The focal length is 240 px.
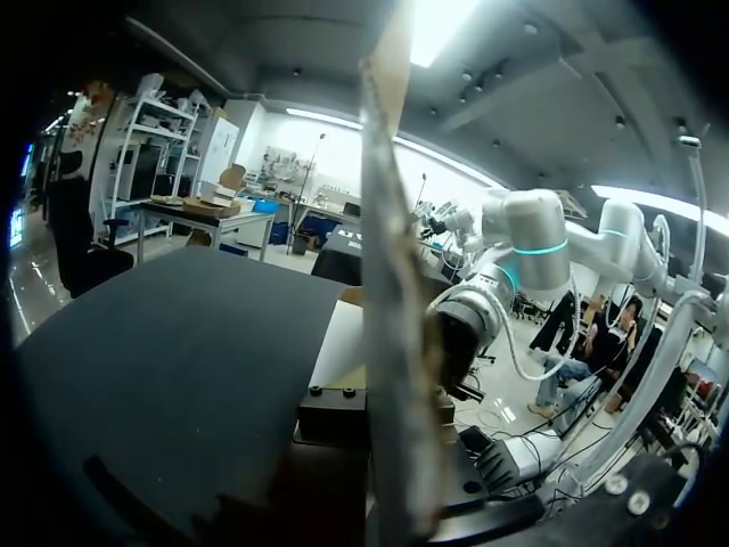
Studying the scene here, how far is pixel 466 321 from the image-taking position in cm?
26.8

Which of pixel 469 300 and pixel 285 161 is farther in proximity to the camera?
pixel 285 161

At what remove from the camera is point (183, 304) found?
336 millimetres

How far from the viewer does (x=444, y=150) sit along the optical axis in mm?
4046

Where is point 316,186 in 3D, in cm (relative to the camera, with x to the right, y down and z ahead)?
(-115.5, -186.6, 431.3)

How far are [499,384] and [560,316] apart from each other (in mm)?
1405

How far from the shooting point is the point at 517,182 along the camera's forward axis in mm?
4451

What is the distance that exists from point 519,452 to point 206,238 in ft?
7.985

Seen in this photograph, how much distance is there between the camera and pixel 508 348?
2.583 meters

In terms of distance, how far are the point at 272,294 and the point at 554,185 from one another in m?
5.717

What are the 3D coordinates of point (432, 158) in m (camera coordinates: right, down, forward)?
(1.222, -2.644, 4.566)

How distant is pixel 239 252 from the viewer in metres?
2.002

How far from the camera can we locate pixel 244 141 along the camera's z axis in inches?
128.65

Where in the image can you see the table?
(172, 353)

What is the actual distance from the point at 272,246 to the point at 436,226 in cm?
299.7

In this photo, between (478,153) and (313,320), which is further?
(478,153)

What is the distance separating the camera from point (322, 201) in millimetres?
4287
